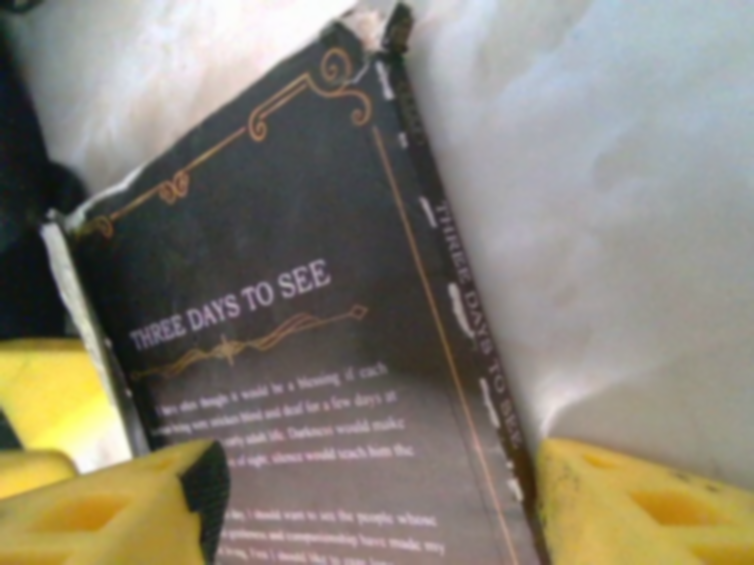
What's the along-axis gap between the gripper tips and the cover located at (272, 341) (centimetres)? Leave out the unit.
3.1

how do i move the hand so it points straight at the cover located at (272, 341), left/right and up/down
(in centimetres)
left: 2.7 and up: 0.9

